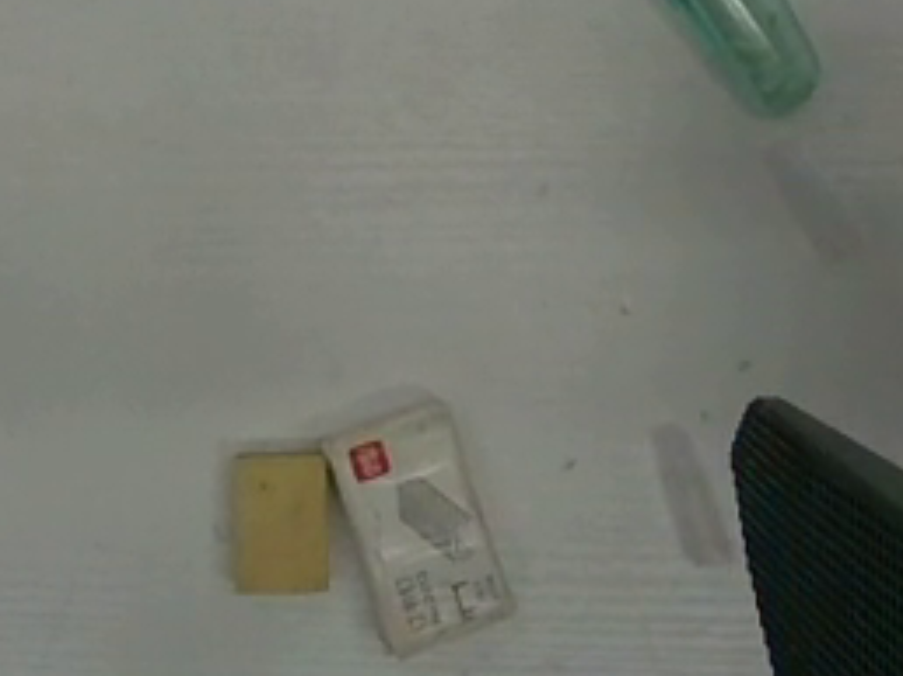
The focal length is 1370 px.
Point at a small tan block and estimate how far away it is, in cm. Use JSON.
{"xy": [278, 520], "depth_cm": 31.8}
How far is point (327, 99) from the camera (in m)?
0.337
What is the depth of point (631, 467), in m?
0.338
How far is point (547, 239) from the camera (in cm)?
33.9
